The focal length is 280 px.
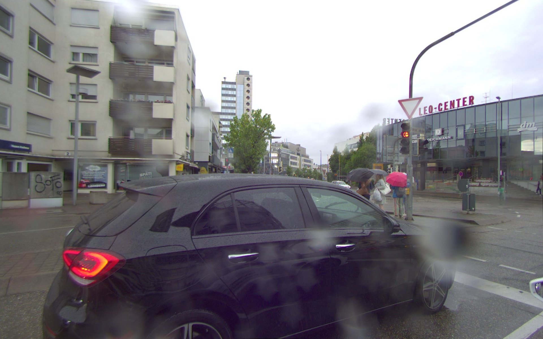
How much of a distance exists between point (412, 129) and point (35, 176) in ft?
50.5

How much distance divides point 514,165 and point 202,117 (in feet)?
140

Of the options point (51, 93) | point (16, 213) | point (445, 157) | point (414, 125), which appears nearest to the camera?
point (414, 125)

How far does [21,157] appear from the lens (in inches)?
708

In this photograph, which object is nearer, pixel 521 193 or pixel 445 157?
pixel 521 193

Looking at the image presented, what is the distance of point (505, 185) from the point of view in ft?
125

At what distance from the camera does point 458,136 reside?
40.2 meters

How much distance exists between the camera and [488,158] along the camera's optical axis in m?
42.6

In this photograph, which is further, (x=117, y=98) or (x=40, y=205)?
(x=117, y=98)

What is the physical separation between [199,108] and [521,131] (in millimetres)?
39460

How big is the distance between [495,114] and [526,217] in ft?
103

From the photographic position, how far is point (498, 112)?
3633 cm

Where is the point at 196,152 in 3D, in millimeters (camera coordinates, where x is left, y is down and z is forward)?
(8897, -2162, 32047)

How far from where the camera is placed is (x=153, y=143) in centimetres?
2157

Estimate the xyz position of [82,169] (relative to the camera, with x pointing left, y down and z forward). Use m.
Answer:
(14.61, -0.17, 21.27)

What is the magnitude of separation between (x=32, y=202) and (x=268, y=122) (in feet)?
73.0

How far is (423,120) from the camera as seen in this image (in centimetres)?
975

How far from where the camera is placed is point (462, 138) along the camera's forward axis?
39699mm

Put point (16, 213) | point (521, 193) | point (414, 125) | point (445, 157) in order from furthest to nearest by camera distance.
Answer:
point (445, 157)
point (521, 193)
point (16, 213)
point (414, 125)

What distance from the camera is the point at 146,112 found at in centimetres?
2177

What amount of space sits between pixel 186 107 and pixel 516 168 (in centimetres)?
4438

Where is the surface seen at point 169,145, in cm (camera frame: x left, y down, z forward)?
(814, -194, 2174)

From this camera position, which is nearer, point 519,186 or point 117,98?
point 117,98
